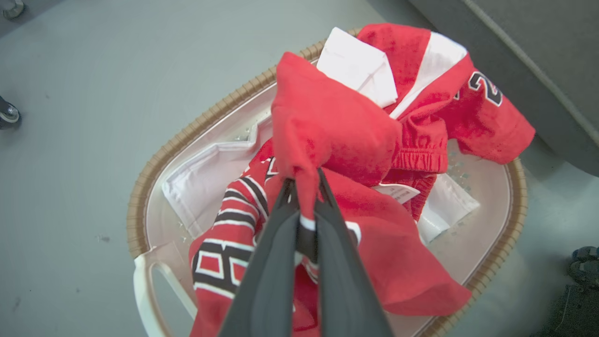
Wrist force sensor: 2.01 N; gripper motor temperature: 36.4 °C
Question: Tell me how far into the scene the basket at pixel (196,123) sits, measured from the camera.
Answer: 0.175 metres

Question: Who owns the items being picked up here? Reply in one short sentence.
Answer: The photo can't tell us who owns them.

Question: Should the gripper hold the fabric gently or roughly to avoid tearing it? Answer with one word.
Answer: Gently

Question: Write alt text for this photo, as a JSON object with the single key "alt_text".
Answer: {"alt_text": "A dark gripper pinching red fabric above an oval basket of red and white cloth items on a grey floor"}

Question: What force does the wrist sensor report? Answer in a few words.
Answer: 2.01 N

Question: depth from camera for the point at pixel (205,183)
Answer: 0.203 metres

